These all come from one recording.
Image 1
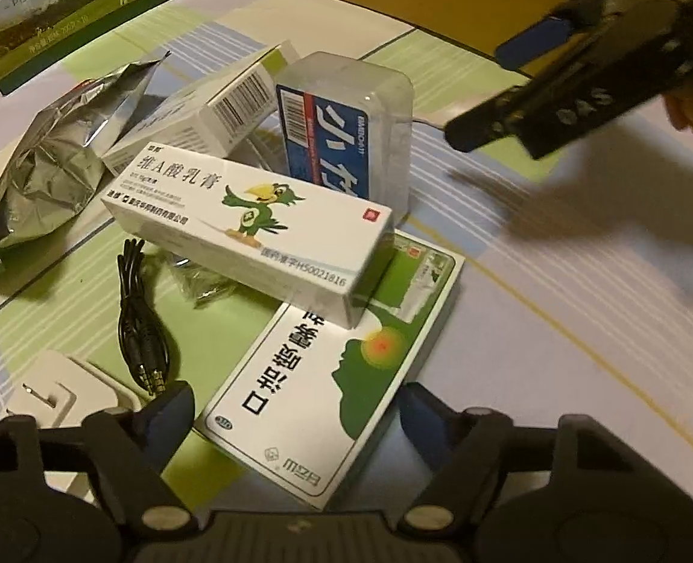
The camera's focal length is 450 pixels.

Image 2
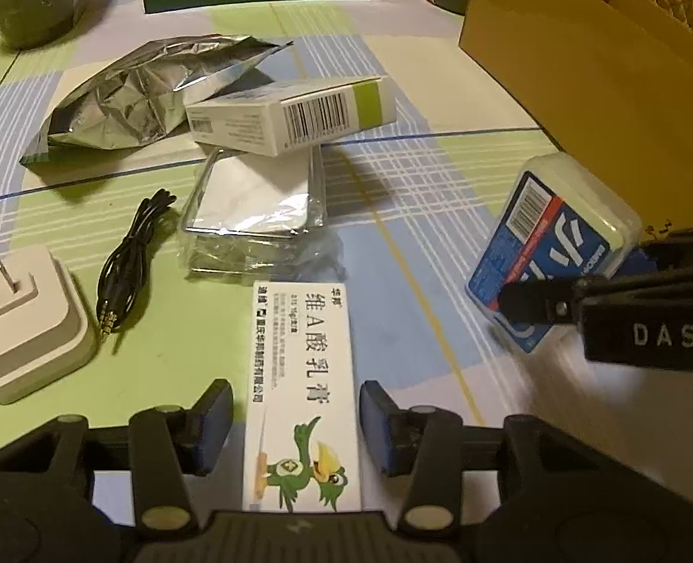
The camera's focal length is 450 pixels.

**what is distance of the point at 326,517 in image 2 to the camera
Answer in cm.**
6.2 cm

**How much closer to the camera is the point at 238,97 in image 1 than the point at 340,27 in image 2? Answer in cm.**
25.5 cm

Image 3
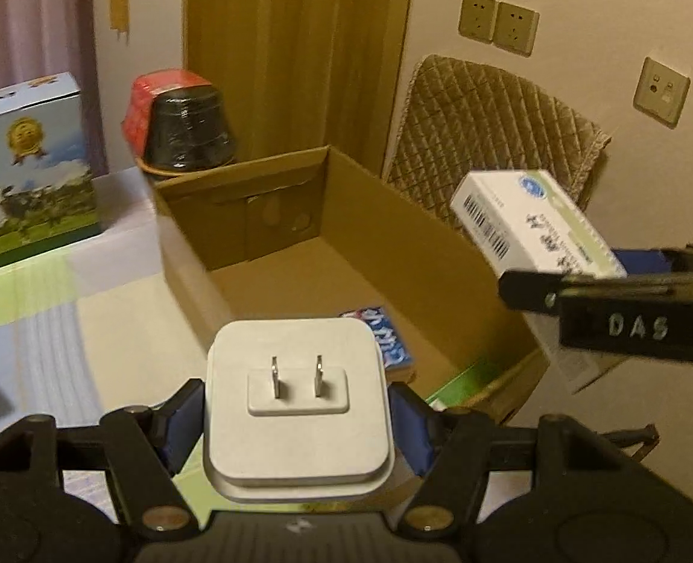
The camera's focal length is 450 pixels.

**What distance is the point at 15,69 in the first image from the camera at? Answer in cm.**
31.3 cm

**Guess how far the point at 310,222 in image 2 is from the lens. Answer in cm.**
19.9 cm

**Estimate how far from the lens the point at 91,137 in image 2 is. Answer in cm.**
22.5 cm

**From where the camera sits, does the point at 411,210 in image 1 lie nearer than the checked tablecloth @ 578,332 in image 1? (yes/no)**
no

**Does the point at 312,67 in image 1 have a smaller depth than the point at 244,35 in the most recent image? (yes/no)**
yes

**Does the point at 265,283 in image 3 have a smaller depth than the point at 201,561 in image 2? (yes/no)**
no

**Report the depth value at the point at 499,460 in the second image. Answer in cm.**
9.0 cm

